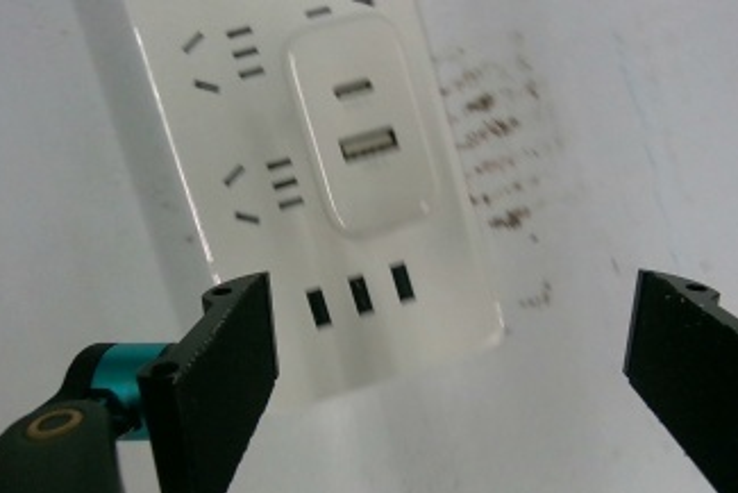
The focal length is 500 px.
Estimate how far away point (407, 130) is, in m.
0.156
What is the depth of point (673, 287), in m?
0.088
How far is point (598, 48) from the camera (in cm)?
19.1
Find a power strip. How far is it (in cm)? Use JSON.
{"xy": [307, 151], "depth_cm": 15.3}
